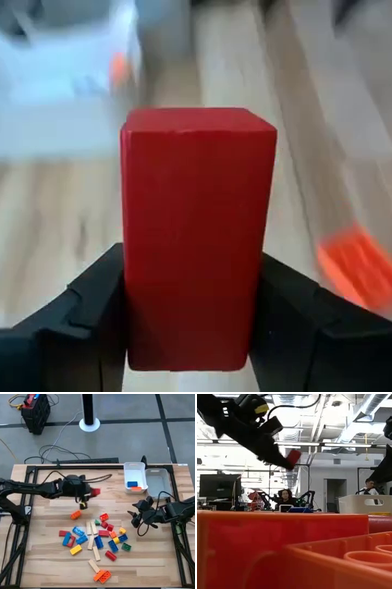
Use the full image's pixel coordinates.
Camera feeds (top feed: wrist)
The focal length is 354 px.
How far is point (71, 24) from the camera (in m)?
0.497
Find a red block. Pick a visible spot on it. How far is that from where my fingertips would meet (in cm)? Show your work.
Where the fingertips would meet: at (179, 261), depth ≈ 11.0 cm
Red block: at (193, 235), depth ≈ 7.4 cm
Forward = object depth - fingertip depth = 7.4 - 11.0 = -3.6 cm
Right of the fingertips ≈ 0.0 cm
Down from the fingertips ≈ -1.1 cm
Straight-line distance = √(forward² + right² + down²) = √((-3.6)² + 0.0² + (-1.1)²) = 3.8 cm
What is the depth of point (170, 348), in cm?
8.6
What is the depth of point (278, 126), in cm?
32.1
